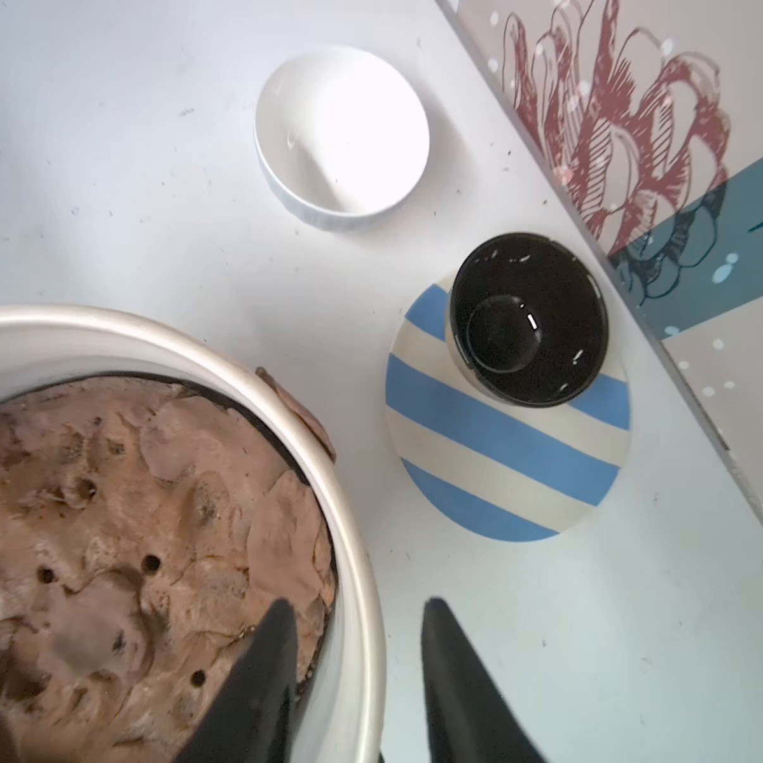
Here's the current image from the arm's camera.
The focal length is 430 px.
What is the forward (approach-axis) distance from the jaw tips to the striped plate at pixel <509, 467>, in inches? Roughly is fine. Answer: 8 inches
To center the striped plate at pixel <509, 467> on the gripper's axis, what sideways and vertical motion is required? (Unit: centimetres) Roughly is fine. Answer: Right by 11 centimetres / down by 12 centimetres
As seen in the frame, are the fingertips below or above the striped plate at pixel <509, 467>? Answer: Below
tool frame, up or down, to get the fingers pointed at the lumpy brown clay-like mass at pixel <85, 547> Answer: Down
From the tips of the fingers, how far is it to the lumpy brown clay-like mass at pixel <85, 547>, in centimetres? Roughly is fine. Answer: 13 centimetres
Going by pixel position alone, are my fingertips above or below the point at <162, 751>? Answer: Above
